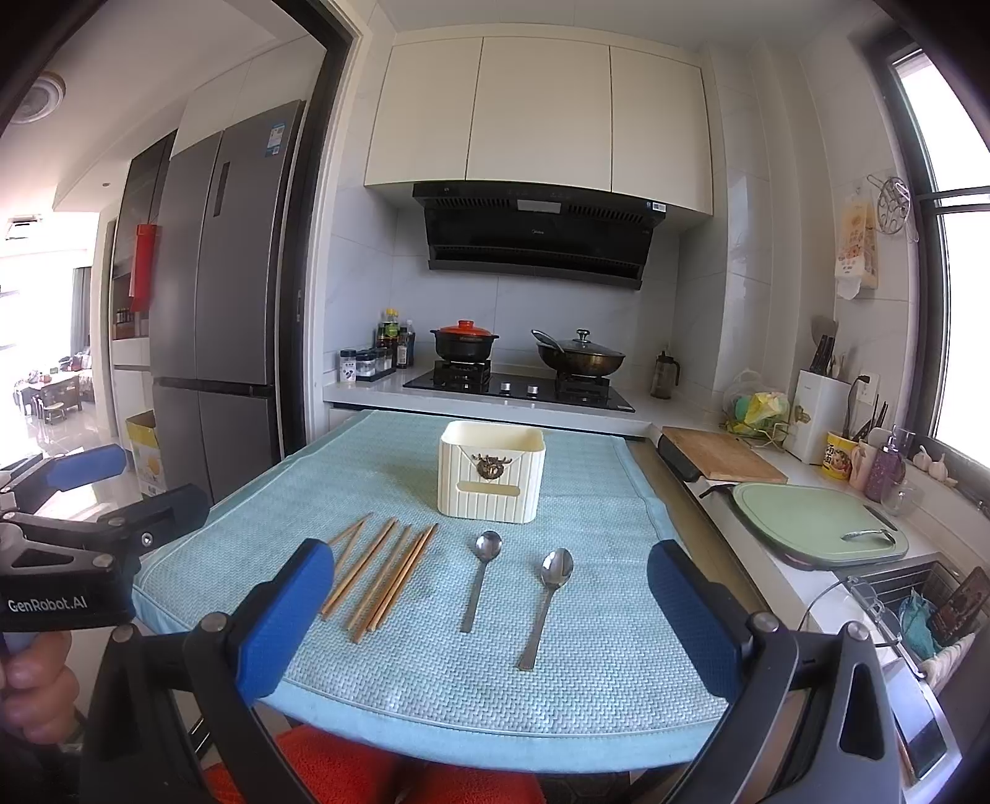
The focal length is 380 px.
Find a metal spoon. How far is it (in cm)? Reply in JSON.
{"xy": [558, 565], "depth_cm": 46.4}
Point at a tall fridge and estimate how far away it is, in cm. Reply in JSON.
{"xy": [215, 283], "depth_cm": 105.0}
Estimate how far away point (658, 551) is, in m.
0.102
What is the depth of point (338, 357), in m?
1.241
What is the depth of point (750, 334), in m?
1.003
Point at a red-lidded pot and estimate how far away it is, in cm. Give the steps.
Pixel: (465, 341)
Edges: (435, 341), (493, 341)
Apparent size = 493 - 435 = 58 px
Real size ~ 20.6 cm
Distance = focal length * real size / apparent size = 380 * 20.6 / 58 = 135.0 cm
